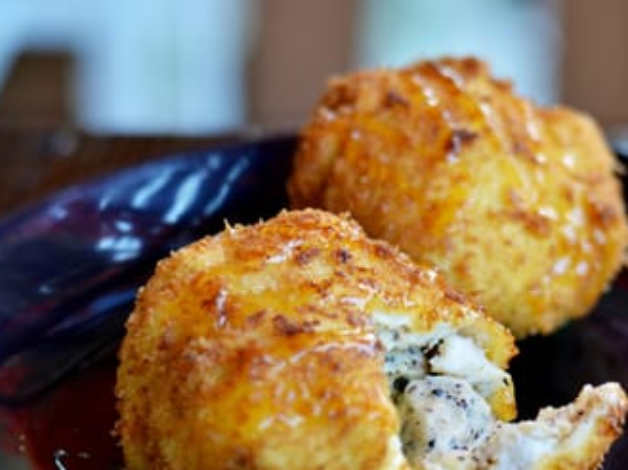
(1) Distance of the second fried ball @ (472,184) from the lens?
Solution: roughly 41.7cm
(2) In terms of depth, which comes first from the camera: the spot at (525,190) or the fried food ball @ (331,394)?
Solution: the fried food ball @ (331,394)
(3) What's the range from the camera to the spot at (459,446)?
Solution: roughly 36.0cm
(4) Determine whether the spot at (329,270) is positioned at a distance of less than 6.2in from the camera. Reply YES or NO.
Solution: NO
